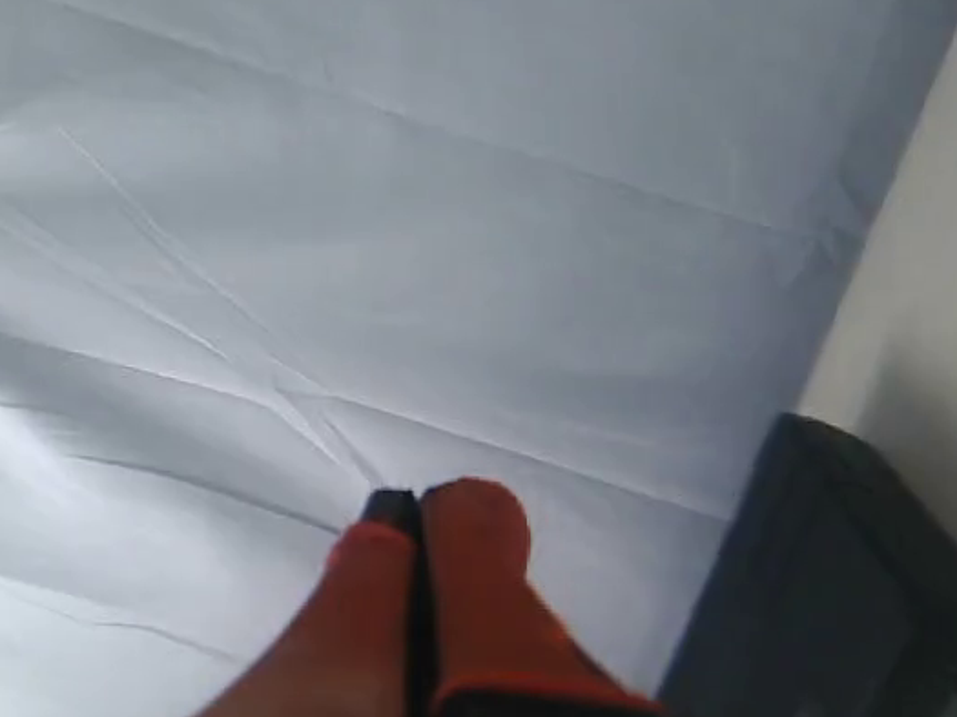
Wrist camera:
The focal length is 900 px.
What planar nudge makes the fingers point straight at the case located at <839, 626>?
Move the gripper 8 in to the right and 8 in down.

How far does the TCP still need to travel forward to reach the level of the case located at <839, 626>?
Still 9 in.

